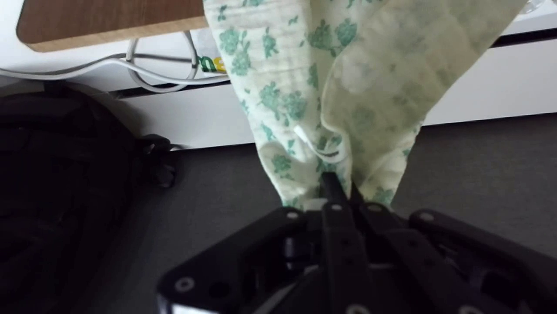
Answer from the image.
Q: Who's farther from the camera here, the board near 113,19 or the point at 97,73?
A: That would be the point at 97,73.
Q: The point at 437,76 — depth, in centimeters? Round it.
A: Looks like 17 centimeters.
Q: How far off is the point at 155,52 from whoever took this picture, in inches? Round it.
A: Around 20 inches.
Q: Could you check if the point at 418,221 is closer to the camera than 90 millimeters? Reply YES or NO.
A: NO
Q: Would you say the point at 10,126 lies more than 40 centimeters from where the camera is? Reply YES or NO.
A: YES
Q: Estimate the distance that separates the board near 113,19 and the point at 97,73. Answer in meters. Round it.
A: It comes to 0.41 meters.
